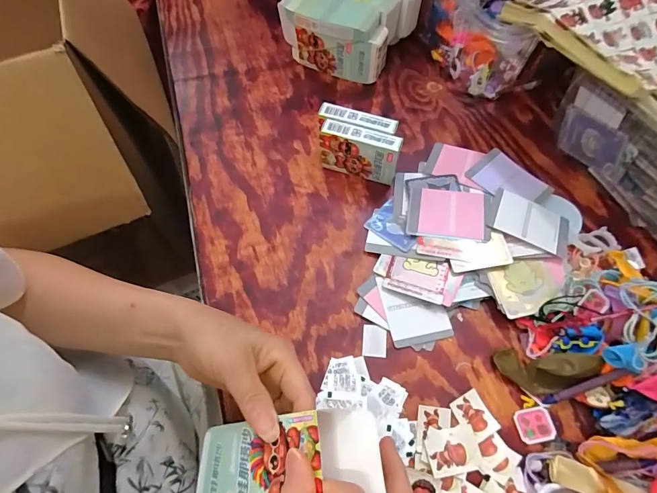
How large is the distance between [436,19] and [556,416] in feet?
1.767

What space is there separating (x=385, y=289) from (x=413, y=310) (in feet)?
0.120

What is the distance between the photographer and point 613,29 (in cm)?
40.8

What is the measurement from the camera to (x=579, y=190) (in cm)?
48.6

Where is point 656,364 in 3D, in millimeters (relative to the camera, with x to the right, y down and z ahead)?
(282, 101, 335)

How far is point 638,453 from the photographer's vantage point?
308mm

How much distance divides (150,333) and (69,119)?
0.750ft

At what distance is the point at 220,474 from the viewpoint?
28.5 cm

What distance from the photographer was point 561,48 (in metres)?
0.396

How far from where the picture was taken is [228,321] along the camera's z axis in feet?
1.010

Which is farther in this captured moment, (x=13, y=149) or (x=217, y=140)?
(x=217, y=140)

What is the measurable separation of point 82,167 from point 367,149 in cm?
30.0

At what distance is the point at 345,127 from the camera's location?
44.4cm

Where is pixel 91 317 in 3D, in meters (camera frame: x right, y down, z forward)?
(-0.199, 0.059, 0.327)

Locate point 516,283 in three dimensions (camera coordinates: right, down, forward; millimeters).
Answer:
(196, 38, 405)

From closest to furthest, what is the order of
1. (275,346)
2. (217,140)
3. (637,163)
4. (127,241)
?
(275,346)
(637,163)
(217,140)
(127,241)

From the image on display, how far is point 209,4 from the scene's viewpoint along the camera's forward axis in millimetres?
647

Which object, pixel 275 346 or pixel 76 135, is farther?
pixel 76 135

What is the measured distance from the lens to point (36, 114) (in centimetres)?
37.0

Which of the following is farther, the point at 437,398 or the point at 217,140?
the point at 217,140

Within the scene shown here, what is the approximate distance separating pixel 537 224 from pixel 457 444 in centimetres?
24.8

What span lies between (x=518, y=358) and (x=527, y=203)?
17.7cm

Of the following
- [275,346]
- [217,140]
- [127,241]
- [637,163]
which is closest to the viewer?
[275,346]
